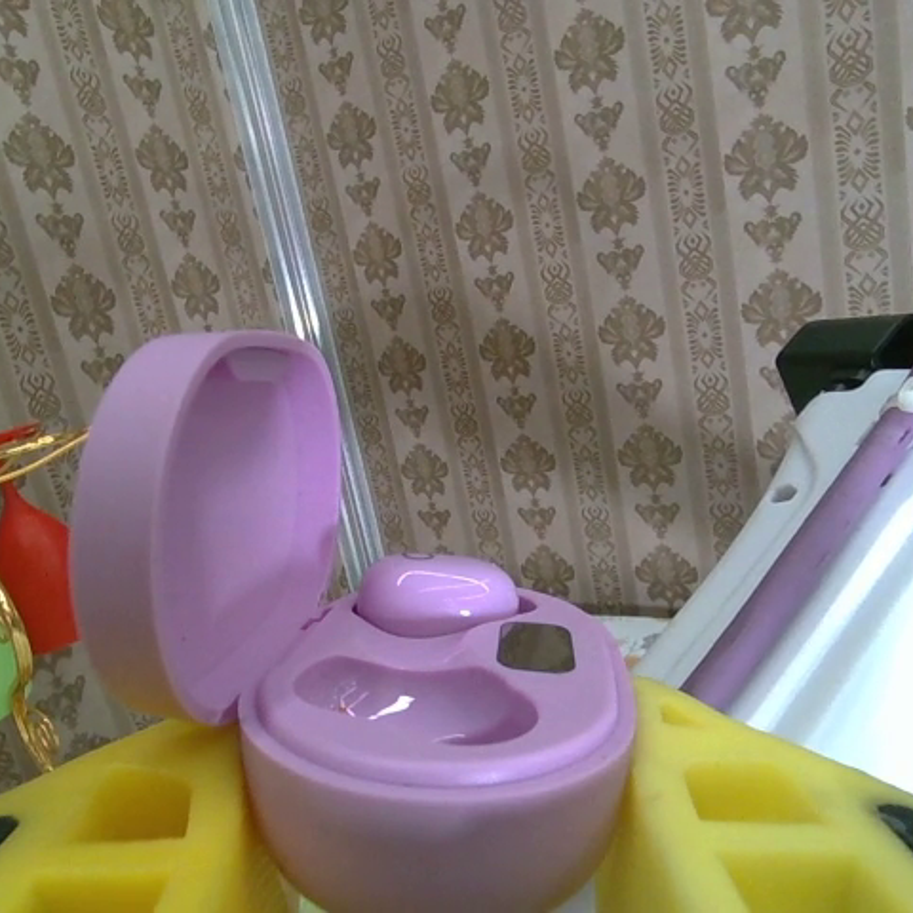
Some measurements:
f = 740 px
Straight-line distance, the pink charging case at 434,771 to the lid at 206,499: 4 centimetres.
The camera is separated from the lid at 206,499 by 8 centimetres.
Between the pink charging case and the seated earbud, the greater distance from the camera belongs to the seated earbud.
